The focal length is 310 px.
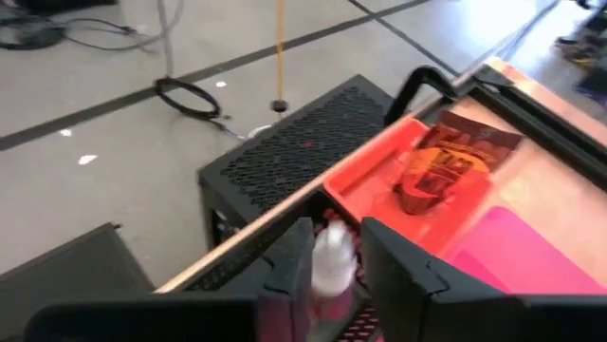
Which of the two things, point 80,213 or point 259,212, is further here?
point 80,213

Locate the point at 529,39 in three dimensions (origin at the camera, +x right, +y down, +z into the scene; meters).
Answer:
(2.074, -1.248, 2.817)

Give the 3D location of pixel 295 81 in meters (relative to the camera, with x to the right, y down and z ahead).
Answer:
(-0.060, -0.527, 1.746)

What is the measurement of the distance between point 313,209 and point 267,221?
1.95 inches

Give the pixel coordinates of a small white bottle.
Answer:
[331,258]

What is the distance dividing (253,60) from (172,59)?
440 millimetres

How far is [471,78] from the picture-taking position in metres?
0.494

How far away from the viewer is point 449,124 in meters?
0.254

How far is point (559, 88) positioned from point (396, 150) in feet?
9.248

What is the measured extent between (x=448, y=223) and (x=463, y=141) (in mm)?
85

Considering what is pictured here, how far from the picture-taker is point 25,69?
138.9 cm

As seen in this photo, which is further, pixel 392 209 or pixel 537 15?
pixel 537 15

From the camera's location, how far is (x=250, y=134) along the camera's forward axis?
1.439 metres

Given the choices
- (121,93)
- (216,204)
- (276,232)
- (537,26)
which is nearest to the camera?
(276,232)

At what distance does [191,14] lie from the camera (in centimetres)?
191.0

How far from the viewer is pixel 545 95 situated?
1.806ft

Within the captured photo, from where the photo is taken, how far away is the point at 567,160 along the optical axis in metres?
0.445

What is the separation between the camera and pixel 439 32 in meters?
2.506
